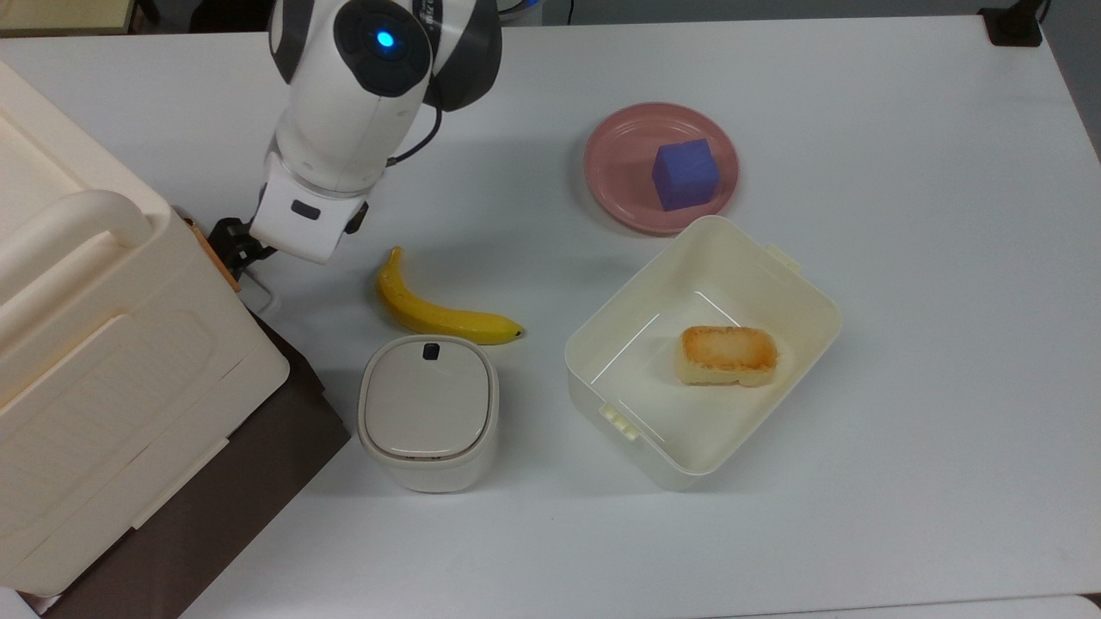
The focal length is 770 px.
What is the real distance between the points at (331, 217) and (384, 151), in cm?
7.9
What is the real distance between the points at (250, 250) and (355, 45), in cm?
28.3
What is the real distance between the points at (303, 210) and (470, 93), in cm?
16.6
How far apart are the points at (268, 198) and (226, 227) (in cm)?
10.4
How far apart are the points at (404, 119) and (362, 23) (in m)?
0.07
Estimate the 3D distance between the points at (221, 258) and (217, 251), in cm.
0.8
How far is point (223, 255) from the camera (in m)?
0.69
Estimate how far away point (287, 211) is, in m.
0.60
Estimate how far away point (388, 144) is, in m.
0.56
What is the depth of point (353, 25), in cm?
50.8
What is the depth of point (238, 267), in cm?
71.9
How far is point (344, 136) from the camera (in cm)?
54.0
